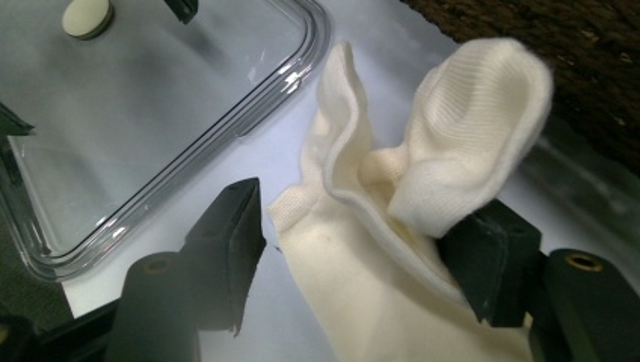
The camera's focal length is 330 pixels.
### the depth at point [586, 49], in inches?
It's 4.1 inches away.

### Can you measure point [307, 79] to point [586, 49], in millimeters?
It comes to 110 millimeters.

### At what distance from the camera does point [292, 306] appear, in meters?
About 0.136 meters from the camera.

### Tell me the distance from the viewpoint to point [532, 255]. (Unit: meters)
I'd say 0.065 meters.

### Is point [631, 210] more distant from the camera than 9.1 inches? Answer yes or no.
No.

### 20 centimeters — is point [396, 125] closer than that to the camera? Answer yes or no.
Yes.

